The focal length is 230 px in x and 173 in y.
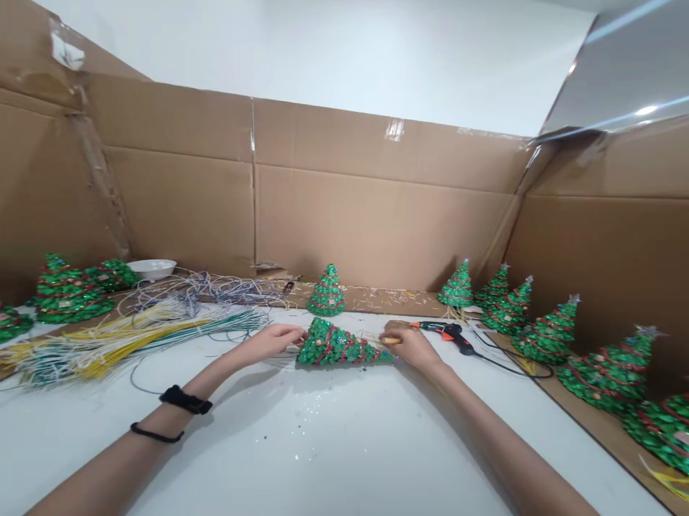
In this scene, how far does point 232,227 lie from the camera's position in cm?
66.8

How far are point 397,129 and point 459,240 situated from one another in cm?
44.5

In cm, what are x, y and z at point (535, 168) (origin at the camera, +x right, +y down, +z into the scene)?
(51.2, -31.8, 59.2)

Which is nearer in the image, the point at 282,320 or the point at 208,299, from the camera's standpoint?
the point at 282,320

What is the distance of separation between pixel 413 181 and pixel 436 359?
546 millimetres

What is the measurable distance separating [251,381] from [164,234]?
1.975 feet

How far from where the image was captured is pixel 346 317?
22.98 inches

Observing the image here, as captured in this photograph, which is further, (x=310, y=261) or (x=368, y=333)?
(x=310, y=261)

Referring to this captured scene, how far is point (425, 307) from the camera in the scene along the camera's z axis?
67.8 cm

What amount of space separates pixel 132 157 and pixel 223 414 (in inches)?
28.87

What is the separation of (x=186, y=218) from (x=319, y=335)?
57.7 cm

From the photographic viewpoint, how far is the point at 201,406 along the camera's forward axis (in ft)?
0.88

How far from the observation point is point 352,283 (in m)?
0.78

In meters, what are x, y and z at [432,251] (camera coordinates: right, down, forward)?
(0.286, -0.028, 0.722)

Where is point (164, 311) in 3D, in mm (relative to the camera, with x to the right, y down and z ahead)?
(-382, 153, 500)

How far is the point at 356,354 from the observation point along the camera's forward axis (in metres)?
0.40

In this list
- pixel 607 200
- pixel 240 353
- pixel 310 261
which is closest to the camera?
pixel 240 353

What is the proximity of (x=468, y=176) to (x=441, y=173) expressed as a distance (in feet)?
0.24

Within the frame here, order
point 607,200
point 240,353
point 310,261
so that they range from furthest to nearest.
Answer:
point 310,261, point 607,200, point 240,353

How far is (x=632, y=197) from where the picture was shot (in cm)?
43.2

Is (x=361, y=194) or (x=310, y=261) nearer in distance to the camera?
(x=361, y=194)

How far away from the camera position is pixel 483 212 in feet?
2.15

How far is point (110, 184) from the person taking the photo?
0.60 m
